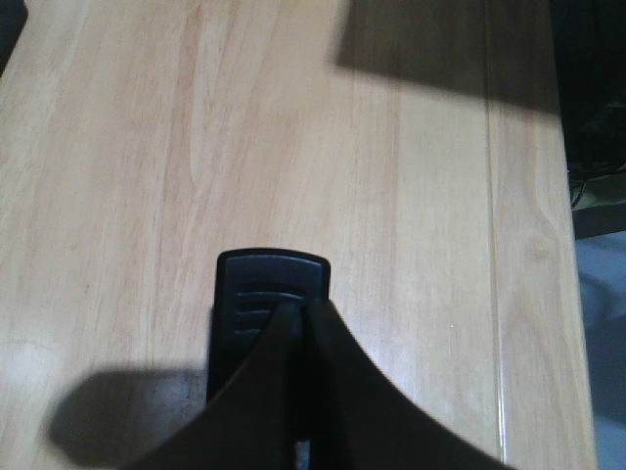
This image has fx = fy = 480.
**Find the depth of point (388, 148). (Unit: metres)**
0.244 m

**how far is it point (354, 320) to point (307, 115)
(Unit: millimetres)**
106 mm

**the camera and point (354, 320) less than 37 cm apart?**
yes

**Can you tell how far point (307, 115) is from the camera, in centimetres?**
24.8 cm

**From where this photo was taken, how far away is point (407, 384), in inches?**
8.0 in

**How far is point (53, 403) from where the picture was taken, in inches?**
7.6 in

